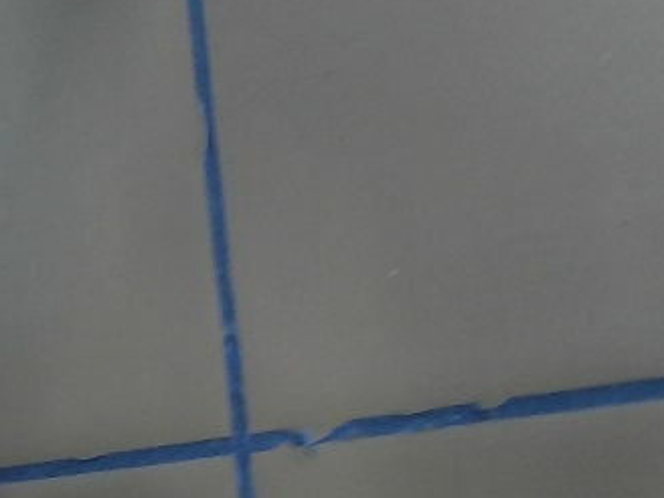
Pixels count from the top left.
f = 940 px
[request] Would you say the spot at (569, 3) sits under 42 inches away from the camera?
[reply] Yes
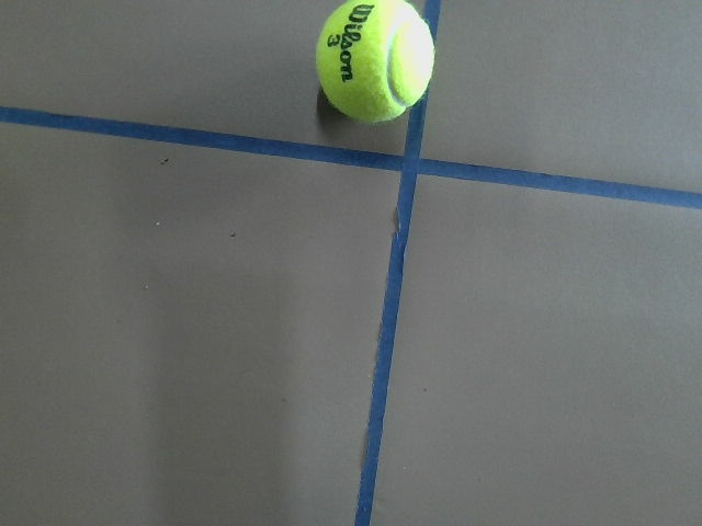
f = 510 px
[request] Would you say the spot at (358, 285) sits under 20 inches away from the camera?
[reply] Yes
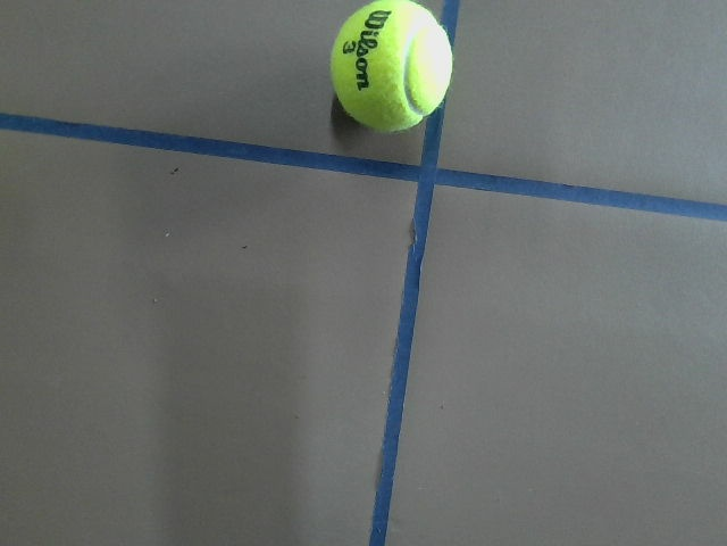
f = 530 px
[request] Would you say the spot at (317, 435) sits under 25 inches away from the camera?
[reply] Yes
